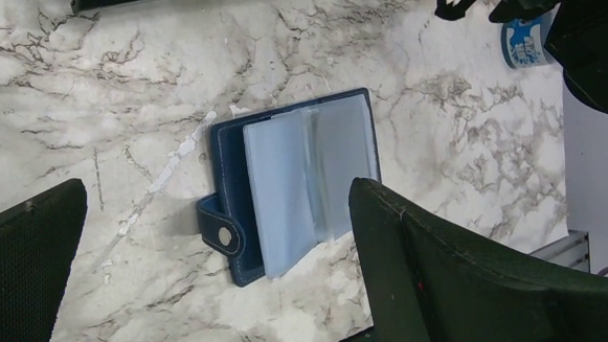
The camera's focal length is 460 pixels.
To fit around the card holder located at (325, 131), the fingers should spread 98 mm.
